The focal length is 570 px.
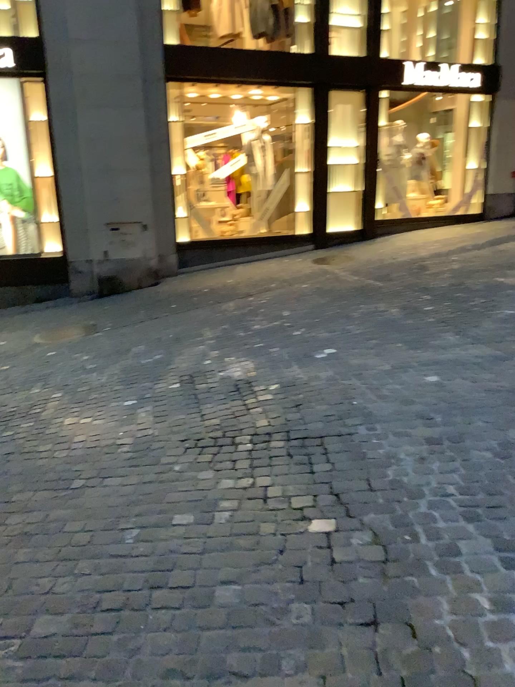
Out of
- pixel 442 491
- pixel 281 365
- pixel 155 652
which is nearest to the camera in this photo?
pixel 155 652

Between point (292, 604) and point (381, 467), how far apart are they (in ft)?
3.39

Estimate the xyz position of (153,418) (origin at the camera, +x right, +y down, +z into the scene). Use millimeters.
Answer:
(-682, 545, 3748)

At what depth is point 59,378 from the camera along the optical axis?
4.83 meters

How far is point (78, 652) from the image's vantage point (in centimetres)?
177

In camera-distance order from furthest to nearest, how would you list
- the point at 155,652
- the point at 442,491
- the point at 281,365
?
the point at 281,365 > the point at 442,491 > the point at 155,652

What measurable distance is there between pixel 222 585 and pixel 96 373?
3.15m

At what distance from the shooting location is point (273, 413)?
3605 mm

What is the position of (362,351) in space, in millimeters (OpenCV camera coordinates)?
(846, 125, 4551)

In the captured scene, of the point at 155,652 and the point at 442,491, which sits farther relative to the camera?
the point at 442,491

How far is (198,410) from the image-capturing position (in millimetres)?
3795

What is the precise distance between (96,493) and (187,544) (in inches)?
29.3

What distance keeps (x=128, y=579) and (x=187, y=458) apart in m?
1.03

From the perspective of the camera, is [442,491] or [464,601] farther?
[442,491]

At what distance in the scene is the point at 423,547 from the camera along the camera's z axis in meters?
2.11

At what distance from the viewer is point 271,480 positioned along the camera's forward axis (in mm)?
2771

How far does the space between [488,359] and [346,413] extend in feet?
4.30

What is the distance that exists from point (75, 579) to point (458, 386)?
257 cm

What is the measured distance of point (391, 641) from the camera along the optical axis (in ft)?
5.56

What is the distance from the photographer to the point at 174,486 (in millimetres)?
2814

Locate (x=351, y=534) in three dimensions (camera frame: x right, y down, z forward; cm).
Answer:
(38, 78, 225)

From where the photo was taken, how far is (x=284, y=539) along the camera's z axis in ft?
7.43
